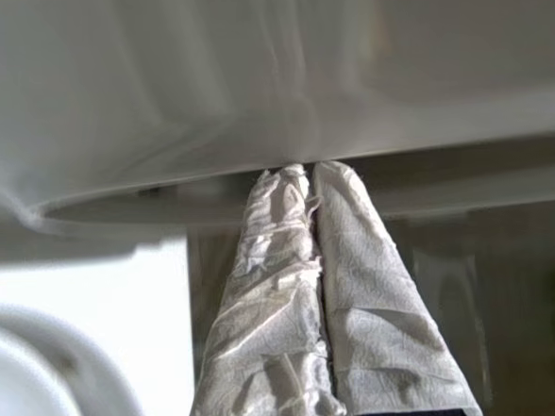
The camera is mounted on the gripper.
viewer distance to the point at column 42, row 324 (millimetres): 421
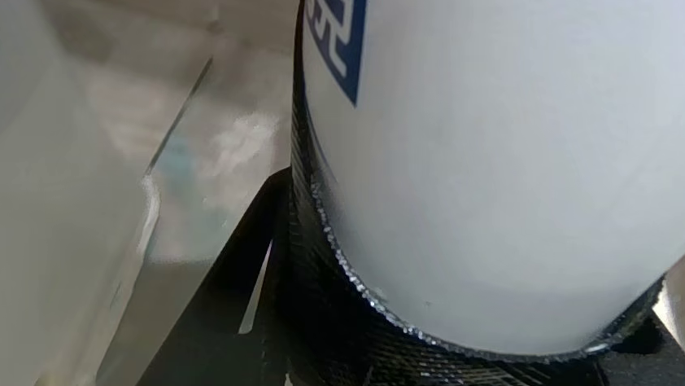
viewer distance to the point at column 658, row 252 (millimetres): 62
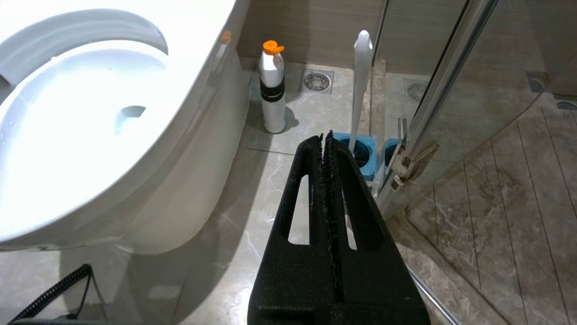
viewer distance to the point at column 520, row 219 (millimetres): 742
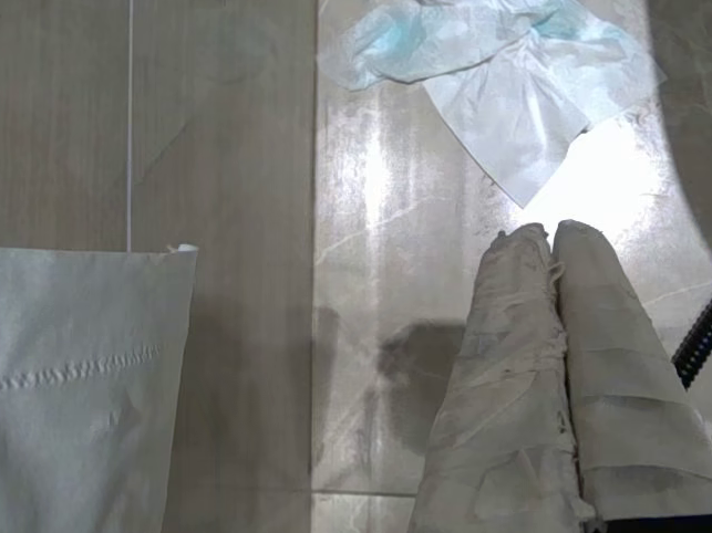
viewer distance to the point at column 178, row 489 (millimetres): 411
